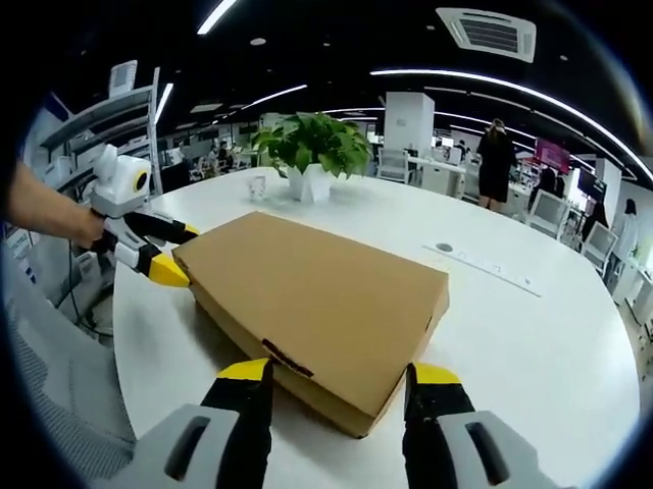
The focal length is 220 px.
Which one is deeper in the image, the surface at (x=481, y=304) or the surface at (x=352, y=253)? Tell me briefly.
The farther one is the surface at (x=481, y=304).

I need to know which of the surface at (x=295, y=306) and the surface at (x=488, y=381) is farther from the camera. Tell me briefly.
The surface at (x=488, y=381), it's more distant.

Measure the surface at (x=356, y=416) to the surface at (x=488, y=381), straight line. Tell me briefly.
18.8 centimetres or so.

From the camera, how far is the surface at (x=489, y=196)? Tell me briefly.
Looks like 203.7 centimetres.

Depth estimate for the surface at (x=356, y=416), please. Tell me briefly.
Around 9.1 centimetres.

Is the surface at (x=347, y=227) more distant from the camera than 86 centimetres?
No.

